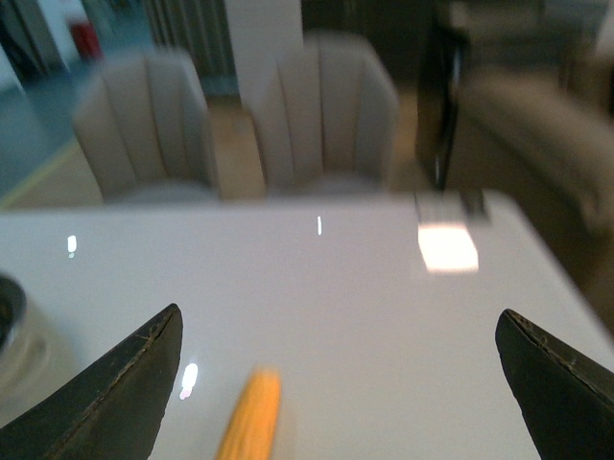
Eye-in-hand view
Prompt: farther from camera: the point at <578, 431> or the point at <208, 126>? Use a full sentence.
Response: Of the point at <578, 431> and the point at <208, 126>, the more distant from the viewpoint is the point at <208, 126>.

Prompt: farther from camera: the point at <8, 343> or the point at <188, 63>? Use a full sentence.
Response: Of the point at <8, 343> and the point at <188, 63>, the more distant from the viewpoint is the point at <188, 63>.

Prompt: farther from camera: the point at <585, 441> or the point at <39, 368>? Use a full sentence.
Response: Of the point at <585, 441> and the point at <39, 368>, the more distant from the viewpoint is the point at <39, 368>.

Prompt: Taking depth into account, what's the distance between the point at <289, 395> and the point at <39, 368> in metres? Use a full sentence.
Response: The vector from the point at <289, 395> to the point at <39, 368> has a length of 0.246m.

